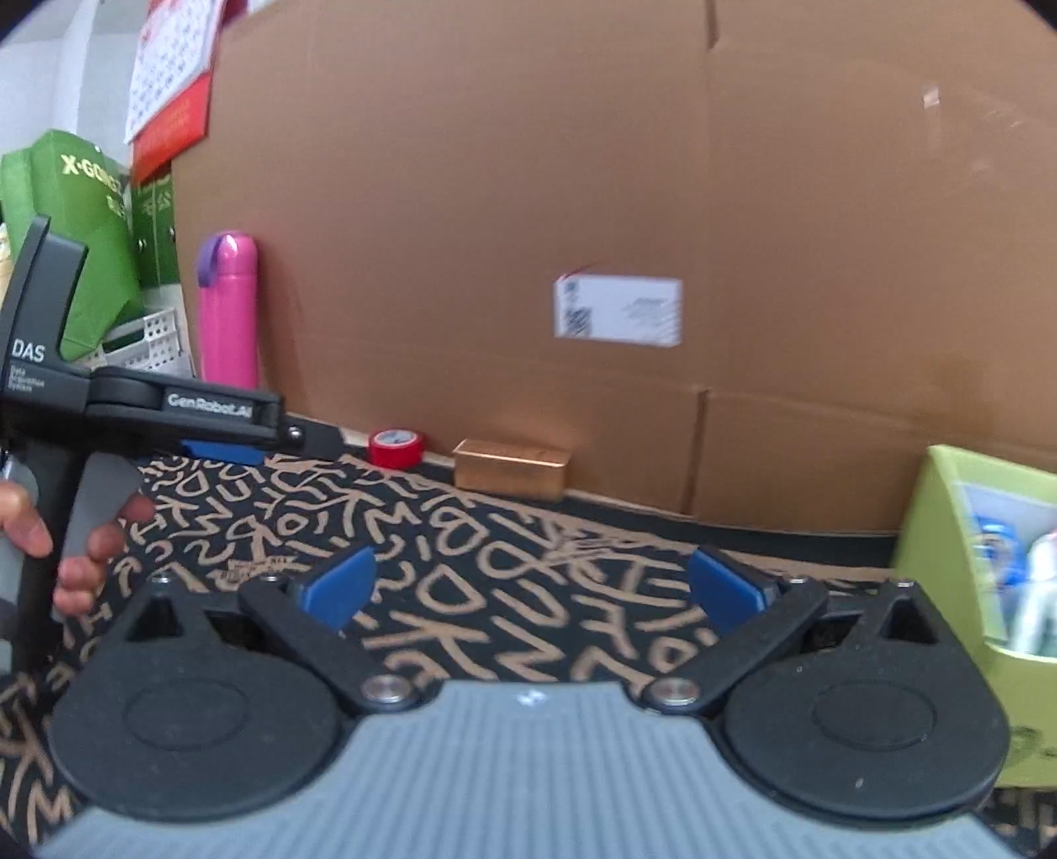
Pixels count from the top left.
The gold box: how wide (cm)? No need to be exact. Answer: 4cm.
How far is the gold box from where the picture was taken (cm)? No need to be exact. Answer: 35cm.
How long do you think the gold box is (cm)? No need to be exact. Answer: 8cm.
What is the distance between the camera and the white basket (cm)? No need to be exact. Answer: 58cm.
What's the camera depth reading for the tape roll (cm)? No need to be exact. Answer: 39cm.
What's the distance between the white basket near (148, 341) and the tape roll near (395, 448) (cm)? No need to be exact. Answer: 53cm.
